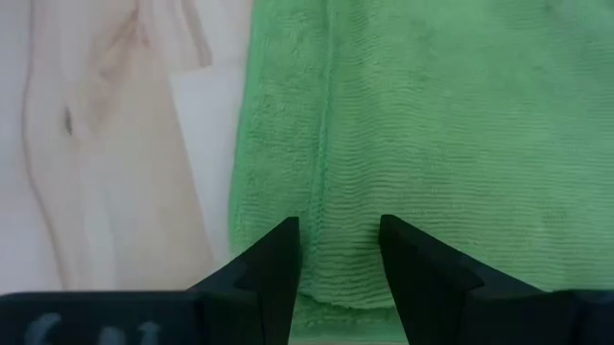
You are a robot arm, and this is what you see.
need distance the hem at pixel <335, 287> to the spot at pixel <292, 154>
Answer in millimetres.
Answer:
52 millimetres.
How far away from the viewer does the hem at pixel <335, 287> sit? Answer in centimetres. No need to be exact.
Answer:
10 centimetres.
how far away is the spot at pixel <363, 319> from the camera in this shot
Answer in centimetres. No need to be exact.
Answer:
11 centimetres.
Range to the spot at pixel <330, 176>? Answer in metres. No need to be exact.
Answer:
0.12 metres.
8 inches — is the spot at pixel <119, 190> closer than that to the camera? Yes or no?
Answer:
Yes.
